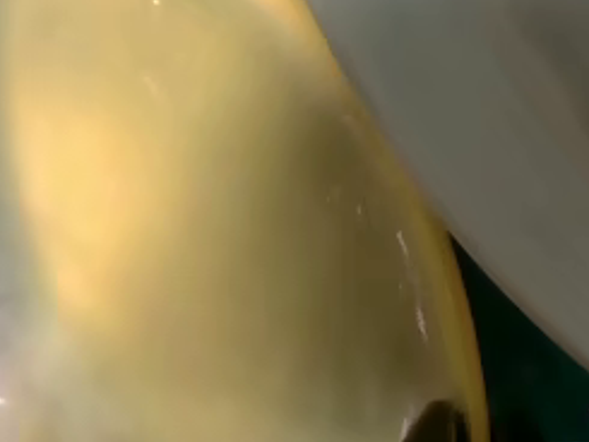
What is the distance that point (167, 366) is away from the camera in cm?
11.6

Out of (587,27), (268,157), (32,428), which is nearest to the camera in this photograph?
(587,27)

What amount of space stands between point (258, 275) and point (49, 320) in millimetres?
34

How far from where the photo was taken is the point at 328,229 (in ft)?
0.328

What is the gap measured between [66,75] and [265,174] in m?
0.030

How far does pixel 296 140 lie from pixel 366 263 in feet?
0.058

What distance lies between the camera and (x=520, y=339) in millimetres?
97

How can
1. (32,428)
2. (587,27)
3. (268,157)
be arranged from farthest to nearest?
(32,428) → (268,157) → (587,27)

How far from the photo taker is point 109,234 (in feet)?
0.371

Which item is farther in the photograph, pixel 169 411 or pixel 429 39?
pixel 169 411

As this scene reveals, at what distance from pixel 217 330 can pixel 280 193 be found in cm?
2.2

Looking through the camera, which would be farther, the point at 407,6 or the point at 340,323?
the point at 340,323

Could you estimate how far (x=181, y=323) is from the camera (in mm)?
113

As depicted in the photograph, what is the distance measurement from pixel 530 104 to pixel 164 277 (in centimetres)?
5.5

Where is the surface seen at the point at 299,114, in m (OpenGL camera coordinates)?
(0.001, 0.013, -0.097)

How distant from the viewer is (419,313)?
0.320 feet

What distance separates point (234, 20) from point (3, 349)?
0.202 feet

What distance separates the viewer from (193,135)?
103 millimetres

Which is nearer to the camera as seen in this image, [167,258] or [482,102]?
[482,102]

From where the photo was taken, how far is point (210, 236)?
10.7cm

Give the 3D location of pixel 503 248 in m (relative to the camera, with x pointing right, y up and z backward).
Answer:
(0.023, -0.003, -0.083)

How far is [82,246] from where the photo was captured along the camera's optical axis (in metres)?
0.115

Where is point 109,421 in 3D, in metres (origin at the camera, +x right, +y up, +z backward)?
(-0.025, -0.028, -0.122)
